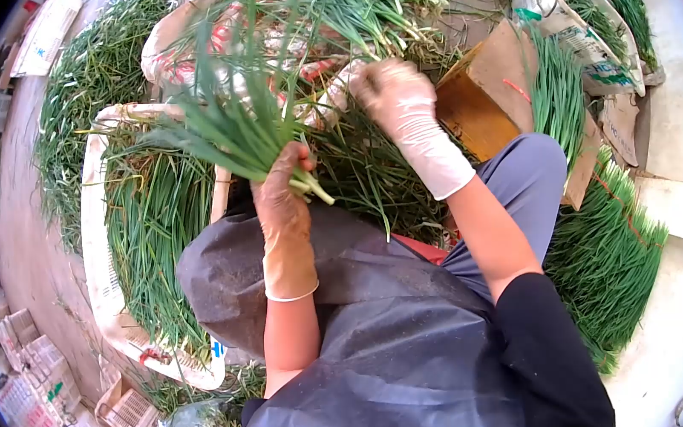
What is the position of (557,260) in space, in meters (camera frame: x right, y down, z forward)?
(0.769, 0.157, 0.688)

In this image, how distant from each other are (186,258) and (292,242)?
187 millimetres

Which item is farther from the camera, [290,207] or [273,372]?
[273,372]

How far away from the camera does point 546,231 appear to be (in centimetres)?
35.3

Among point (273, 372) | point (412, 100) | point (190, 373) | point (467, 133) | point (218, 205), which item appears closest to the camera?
point (412, 100)

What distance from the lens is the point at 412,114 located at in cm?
29.1

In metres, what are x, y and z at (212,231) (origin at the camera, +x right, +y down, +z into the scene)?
(-0.200, 0.026, 0.369)

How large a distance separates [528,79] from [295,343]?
745 mm

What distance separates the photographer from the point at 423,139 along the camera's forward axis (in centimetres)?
29.1

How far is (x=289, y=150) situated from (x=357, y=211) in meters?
0.360

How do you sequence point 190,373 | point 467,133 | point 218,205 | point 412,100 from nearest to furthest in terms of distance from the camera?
point 412,100 → point 218,205 → point 190,373 → point 467,133

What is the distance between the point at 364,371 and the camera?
0.231m

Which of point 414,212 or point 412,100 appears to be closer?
point 412,100

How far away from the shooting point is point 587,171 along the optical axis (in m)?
0.489

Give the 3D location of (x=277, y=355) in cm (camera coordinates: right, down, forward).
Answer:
(-9.7, 20.5, 33.3)

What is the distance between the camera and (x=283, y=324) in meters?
0.327

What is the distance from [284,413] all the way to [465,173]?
1.103 ft

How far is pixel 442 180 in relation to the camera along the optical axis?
0.297m

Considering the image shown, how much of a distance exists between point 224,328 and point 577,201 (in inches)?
33.68

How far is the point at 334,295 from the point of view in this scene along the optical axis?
1.201 feet

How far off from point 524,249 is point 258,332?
0.401 metres

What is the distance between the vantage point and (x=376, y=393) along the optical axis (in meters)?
0.197
